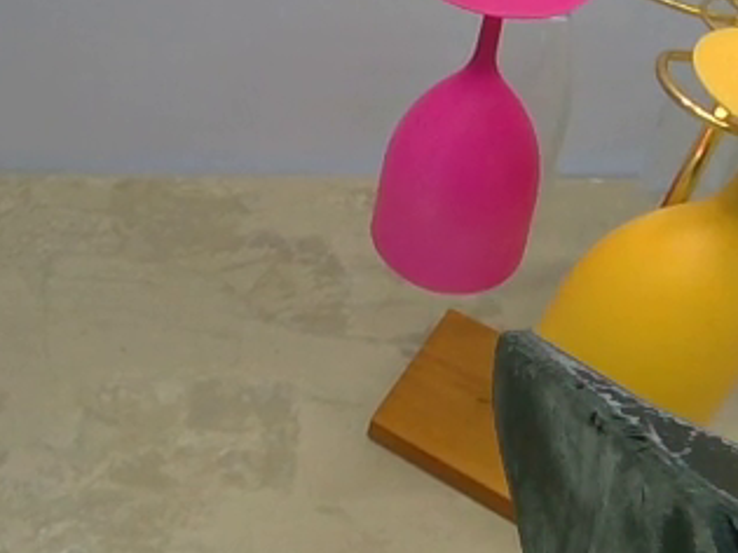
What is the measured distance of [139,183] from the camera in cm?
73.2

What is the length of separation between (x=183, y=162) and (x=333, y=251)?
0.156m

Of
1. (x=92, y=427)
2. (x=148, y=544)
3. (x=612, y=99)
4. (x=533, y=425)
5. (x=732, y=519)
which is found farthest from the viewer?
(x=612, y=99)

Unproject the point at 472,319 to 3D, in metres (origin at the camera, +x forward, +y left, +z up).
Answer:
(0.661, -0.071, -0.030)

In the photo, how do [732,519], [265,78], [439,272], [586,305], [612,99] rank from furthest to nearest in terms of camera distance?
[612,99], [265,78], [439,272], [586,305], [732,519]

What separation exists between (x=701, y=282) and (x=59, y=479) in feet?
1.252

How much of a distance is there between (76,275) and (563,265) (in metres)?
0.380

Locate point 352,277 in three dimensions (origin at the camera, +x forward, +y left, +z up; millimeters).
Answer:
(699, 14, 0)

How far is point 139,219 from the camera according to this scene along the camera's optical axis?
2.316ft

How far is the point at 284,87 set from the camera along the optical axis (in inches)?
28.61

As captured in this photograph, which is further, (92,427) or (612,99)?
(612,99)

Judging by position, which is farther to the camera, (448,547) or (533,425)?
(448,547)

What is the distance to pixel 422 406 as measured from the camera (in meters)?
0.602

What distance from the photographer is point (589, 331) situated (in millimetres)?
383

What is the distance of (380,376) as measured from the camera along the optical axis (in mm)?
640

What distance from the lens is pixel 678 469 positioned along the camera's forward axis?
0.093 meters

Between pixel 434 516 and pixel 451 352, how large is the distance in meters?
0.115

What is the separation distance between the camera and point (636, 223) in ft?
1.223

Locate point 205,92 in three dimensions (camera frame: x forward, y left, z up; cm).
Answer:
(71.2, 13.1, 14.7)

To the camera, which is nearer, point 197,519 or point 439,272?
point 439,272

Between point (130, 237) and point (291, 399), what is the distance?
0.620 feet

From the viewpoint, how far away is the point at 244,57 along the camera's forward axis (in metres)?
0.698

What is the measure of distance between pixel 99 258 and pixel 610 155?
471 mm
